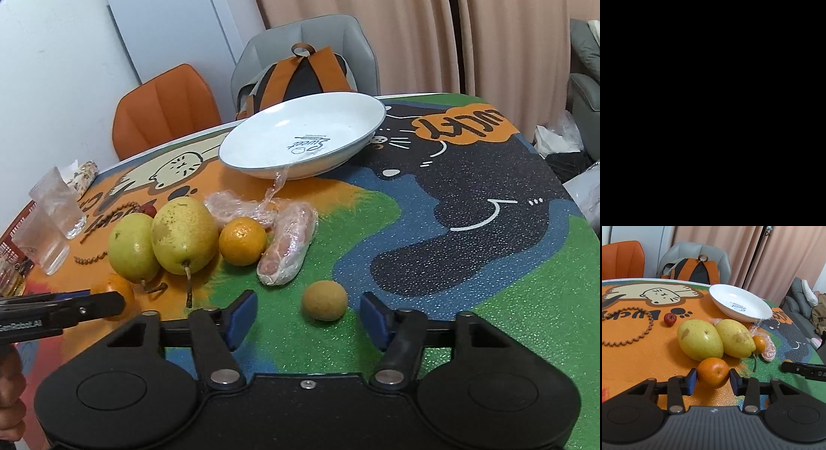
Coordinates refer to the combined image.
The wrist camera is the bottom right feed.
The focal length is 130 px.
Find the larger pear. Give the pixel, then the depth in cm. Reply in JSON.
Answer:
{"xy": [700, 340], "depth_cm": 17.6}

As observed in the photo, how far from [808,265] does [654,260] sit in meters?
2.280

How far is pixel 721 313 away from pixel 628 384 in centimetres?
28.4

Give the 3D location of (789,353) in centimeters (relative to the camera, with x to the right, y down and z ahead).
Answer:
(20.5, 4.0, 30.3)

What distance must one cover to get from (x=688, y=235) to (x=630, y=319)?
139.0cm

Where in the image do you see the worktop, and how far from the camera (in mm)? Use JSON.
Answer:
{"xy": [628, 357], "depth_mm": 175}

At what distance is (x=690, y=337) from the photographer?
0.177 m

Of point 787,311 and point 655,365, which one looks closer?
point 655,365

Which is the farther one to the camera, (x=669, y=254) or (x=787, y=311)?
(x=787, y=311)

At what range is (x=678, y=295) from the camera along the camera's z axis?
365 mm

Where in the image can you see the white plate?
[749,315]

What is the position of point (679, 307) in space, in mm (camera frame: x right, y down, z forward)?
(-88, -80, 318)

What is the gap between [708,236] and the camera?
1121mm

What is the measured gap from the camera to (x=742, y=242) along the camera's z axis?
120.2 centimetres

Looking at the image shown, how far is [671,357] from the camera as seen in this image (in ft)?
0.662

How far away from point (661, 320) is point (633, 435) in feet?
0.827

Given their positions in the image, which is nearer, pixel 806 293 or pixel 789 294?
pixel 806 293

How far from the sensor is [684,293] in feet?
1.263

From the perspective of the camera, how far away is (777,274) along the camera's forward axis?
1529 millimetres

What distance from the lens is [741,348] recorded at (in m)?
0.202
